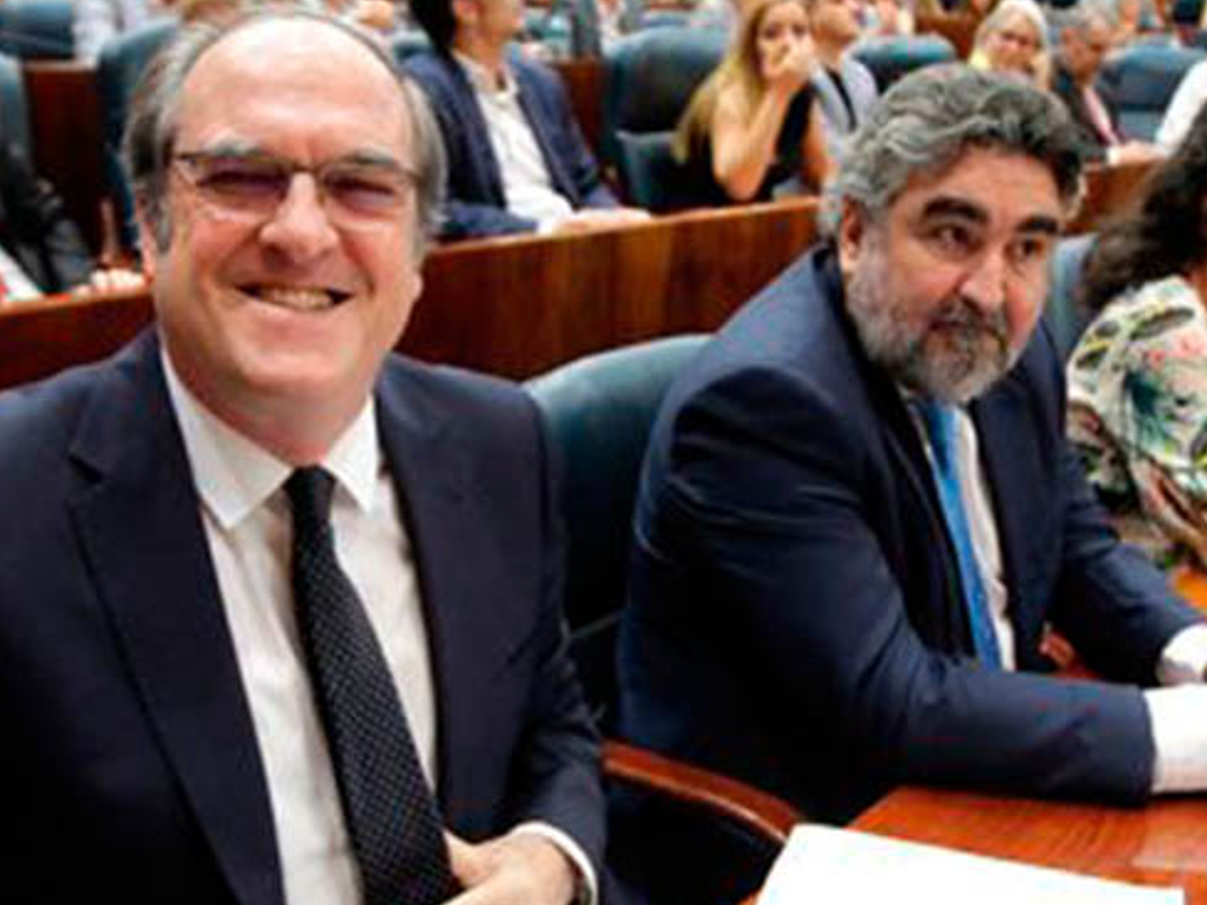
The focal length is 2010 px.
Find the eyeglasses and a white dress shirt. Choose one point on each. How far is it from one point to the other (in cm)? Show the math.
Eyeglasses: at (280, 174), depth ≈ 128.6 cm
White dress shirt: at (288, 770), depth ≈ 131.2 cm
Difference across the image ≈ 38.4 cm
Depth difference = 131.2 - 128.6 = 2.6 cm
Total distance = sqrt(difference across the image^2 + depth difference^2) = sqrt(38.4^2 + 2.6^2) = 38.5 cm
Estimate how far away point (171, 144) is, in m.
1.300
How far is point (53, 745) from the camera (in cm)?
120.5
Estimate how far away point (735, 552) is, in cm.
162.1
